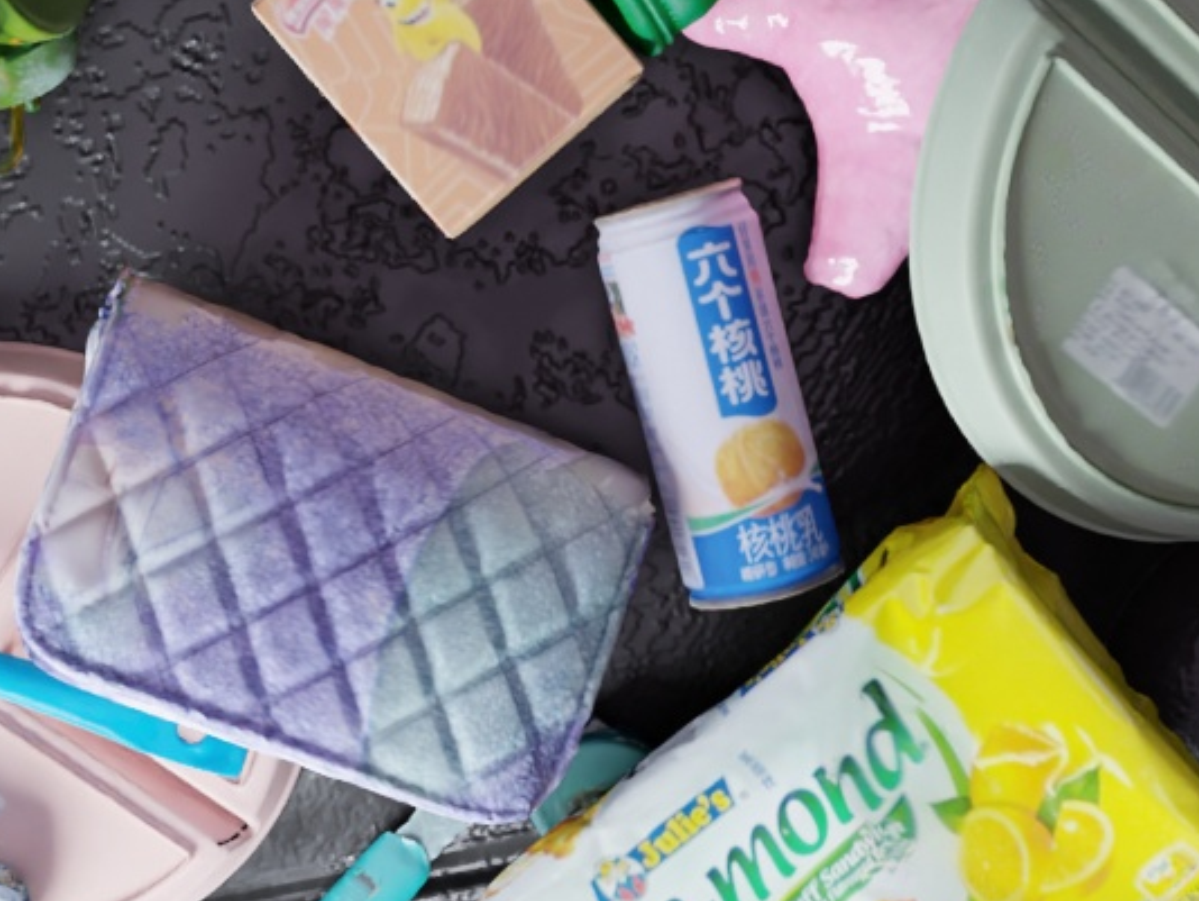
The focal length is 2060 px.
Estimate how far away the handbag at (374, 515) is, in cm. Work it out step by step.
Edges: (56, 463), (608, 668)
Real size: about 19.3 cm
Size in the image = sqrt((608 - 56)^2 + (668 - 463)^2) = 589 px
Depth = focal length * real size / size in the image = 2060 * 19.3 / 589 = 67.5 cm
